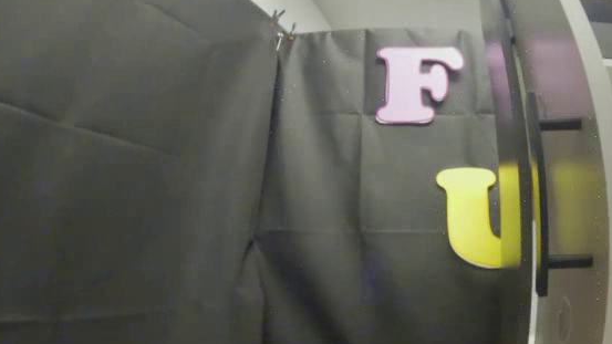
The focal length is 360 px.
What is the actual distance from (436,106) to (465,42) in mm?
382

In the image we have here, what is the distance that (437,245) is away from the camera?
958 millimetres

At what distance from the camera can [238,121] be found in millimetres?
1167

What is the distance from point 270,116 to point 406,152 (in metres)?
0.53

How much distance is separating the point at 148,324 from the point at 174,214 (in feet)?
1.04

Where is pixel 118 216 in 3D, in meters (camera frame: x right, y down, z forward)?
(-0.430, 0.097, 0.719)

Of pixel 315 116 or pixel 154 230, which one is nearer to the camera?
pixel 154 230

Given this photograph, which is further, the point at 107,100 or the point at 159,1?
the point at 159,1

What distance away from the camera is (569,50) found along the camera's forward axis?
198 mm

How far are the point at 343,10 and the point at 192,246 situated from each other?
3.40 meters

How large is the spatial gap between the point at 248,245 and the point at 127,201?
45.7 cm

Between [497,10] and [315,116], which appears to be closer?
[497,10]

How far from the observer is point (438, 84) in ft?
3.94

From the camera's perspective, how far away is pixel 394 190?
107.6 cm

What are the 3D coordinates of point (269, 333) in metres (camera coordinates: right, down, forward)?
(-0.139, 0.581, 1.030)

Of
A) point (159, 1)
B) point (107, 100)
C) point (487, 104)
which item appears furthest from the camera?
point (487, 104)

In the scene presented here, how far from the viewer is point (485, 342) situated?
31.87 inches

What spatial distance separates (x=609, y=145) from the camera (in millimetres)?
155

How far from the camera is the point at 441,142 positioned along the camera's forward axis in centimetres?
109.7

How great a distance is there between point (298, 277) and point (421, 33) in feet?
3.96

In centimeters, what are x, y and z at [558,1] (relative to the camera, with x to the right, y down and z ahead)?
(18.4, -16.4, 19.5)

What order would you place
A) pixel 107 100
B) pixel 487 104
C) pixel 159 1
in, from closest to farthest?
1. pixel 107 100
2. pixel 159 1
3. pixel 487 104

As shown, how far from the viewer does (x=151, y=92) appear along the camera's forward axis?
860 mm
